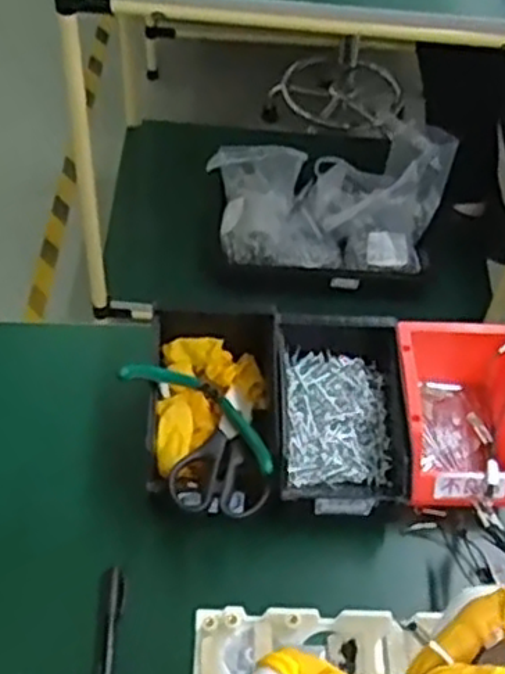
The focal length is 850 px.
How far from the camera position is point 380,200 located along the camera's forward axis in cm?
178.7

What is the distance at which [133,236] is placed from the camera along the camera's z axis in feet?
6.324

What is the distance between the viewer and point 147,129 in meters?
2.180

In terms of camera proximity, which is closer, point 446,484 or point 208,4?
point 446,484

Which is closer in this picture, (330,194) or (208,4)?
(208,4)

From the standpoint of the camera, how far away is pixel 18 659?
1.907ft

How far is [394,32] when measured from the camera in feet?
4.844

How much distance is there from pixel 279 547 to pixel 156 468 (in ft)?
0.389

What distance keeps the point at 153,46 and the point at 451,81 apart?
1.158 meters

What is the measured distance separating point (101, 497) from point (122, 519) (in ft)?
0.083

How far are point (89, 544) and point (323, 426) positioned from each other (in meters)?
0.222

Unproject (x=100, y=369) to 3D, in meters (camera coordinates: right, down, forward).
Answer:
(-0.135, 0.031, 0.759)

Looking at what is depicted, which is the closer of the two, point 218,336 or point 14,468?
point 14,468

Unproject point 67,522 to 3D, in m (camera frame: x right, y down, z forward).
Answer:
(-0.146, 0.146, 0.654)

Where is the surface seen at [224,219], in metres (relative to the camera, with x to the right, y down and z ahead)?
(-0.059, -0.240, 1.857)

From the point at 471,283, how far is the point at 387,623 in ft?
5.026

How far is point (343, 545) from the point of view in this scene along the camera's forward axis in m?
0.681

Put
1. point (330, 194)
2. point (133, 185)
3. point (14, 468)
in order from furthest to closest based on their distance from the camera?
point (133, 185) → point (330, 194) → point (14, 468)

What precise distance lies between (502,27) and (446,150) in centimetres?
48.5

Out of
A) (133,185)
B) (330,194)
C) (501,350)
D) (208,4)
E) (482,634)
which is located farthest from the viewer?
(133,185)

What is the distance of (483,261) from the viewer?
197.0cm

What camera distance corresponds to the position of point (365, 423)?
0.729 meters

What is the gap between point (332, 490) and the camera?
0.687 metres
